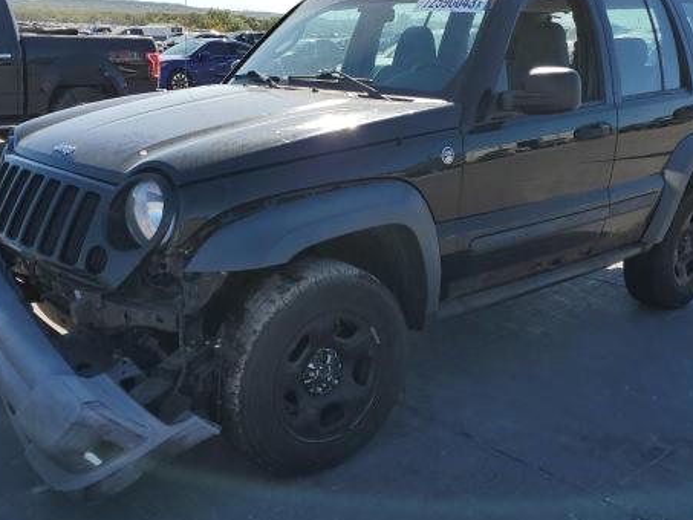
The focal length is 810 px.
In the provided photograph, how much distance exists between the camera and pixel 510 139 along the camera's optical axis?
350 centimetres

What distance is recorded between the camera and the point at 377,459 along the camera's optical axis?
127 inches

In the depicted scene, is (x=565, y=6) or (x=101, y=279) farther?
(x=565, y=6)

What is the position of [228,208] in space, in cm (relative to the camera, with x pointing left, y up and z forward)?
(38, 17, 262)

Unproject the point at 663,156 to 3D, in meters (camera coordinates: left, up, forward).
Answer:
(-1.69, 0.56, 4.46)

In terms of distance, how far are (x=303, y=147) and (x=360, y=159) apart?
0.79 ft

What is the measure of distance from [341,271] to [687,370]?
2.25m

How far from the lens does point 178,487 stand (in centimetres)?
298

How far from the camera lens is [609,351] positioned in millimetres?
4437

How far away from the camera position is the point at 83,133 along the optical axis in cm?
316

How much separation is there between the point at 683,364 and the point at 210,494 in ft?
8.57

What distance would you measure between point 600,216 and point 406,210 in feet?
4.87

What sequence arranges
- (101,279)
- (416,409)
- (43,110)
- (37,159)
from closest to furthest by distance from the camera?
(101,279)
(37,159)
(416,409)
(43,110)

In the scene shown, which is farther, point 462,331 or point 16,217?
point 462,331

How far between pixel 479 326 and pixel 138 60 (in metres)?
7.10

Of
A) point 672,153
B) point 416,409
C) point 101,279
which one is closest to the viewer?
point 101,279

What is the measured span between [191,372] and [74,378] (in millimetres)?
426

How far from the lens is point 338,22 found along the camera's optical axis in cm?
411

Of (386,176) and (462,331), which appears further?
(462,331)

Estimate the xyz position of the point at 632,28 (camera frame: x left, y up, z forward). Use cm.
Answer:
(-148, 120, 427)

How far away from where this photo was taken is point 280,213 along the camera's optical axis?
2.70m

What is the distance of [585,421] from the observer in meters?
3.65

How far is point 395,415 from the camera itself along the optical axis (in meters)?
3.59
